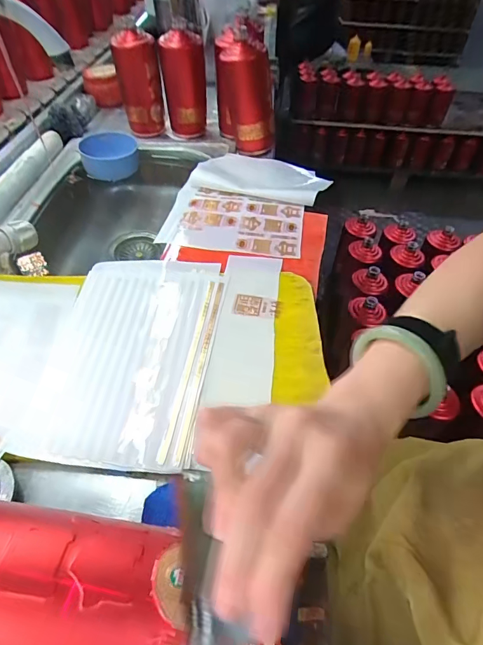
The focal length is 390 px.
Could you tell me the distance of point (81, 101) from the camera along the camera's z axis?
0.85 m

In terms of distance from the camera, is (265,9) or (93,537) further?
(265,9)

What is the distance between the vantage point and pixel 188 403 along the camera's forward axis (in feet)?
1.26

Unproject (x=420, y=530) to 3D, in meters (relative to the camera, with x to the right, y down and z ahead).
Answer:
(0.134, 0.156, 0.290)

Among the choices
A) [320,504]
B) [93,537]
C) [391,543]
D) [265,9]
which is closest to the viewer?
[320,504]

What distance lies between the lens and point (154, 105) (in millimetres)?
798

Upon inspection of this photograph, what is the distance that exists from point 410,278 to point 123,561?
84.4 centimetres

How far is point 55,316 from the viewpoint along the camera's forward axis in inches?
18.10

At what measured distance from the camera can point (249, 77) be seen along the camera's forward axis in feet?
2.22

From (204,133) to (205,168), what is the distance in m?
0.18

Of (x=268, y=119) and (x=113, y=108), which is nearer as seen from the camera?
(x=268, y=119)

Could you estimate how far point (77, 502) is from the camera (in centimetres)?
33.3

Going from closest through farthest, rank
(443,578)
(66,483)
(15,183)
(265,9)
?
(443,578) → (66,483) → (15,183) → (265,9)

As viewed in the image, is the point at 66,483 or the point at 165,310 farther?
the point at 165,310

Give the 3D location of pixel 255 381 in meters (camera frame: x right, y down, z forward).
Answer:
(0.014, 0.060, 0.393)

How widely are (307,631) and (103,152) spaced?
77.8 centimetres

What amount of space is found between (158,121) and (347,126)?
151.0cm

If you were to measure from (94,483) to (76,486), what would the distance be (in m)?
0.01

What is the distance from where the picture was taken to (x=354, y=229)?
1.01 metres

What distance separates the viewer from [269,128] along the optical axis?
2.456 ft

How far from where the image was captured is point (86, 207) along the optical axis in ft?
2.42

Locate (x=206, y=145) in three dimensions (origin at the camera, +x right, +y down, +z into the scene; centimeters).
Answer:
(-7.5, -37.5, 81.9)

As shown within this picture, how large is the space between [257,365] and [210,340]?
2.52 inches
